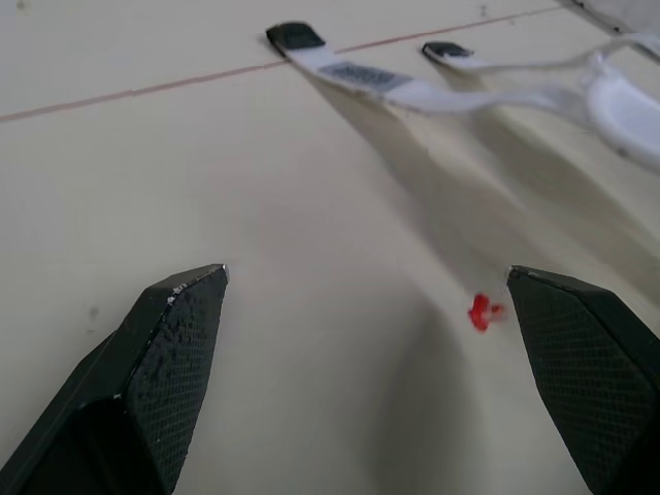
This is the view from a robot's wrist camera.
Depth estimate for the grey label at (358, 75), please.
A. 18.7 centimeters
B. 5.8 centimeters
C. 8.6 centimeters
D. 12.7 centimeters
A
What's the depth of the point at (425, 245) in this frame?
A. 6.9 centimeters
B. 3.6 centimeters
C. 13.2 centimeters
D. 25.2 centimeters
C
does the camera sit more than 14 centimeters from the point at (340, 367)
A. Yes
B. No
B
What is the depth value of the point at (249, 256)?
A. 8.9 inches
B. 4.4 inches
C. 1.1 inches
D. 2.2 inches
B
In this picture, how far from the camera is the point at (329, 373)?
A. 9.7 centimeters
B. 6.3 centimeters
A
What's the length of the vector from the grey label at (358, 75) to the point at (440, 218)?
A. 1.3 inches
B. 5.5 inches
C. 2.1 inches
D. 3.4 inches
D
